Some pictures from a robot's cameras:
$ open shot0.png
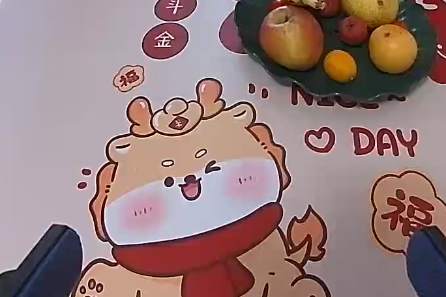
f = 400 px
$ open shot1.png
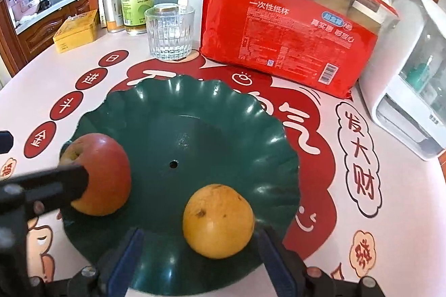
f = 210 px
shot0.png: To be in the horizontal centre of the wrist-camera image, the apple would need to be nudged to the left.
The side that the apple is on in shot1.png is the left.
